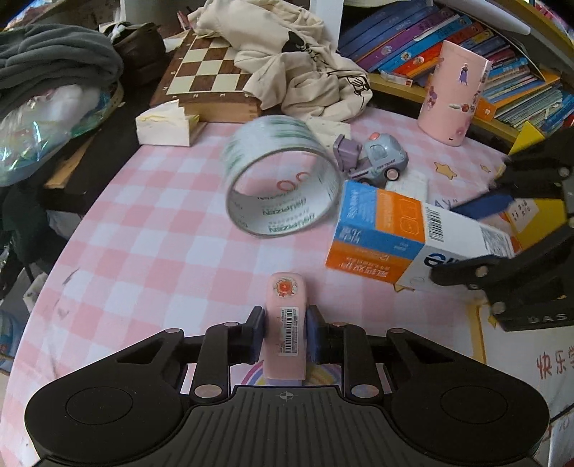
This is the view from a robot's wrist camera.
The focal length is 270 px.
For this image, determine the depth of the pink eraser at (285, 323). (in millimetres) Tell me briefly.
Roughly 146mm.
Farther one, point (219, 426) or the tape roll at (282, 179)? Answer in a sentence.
The tape roll at (282, 179) lies farther out.
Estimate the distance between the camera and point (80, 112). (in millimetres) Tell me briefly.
Close to 226mm.
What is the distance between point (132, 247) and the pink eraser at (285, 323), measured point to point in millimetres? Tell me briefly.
Approximately 145mm.
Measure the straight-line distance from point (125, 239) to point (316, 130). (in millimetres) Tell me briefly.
Close to 220mm.
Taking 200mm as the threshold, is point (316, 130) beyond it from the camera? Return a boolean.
True
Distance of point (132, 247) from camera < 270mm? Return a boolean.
True
